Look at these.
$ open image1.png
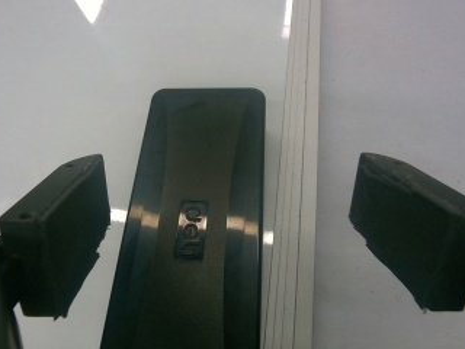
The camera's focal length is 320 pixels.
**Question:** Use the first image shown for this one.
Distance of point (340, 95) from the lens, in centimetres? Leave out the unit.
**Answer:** 17.7

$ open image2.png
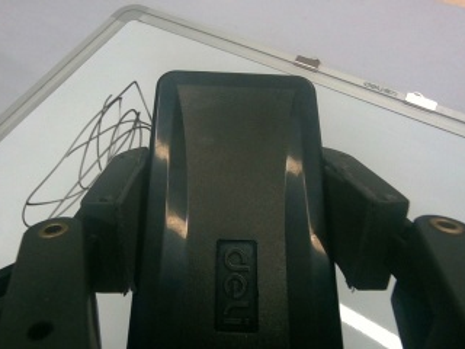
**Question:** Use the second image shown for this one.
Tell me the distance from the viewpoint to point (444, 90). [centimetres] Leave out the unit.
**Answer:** 23.6

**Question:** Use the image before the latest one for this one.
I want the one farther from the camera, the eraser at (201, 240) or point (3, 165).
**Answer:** point (3, 165)

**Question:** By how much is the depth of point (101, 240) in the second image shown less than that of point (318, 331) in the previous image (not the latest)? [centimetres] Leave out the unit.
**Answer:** 5.7

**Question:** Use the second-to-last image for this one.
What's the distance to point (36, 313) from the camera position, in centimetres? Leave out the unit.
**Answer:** 6.8

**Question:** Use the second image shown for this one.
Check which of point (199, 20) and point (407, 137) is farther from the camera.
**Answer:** point (199, 20)

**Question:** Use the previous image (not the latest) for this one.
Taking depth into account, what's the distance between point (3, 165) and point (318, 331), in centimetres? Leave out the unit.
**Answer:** 17.8

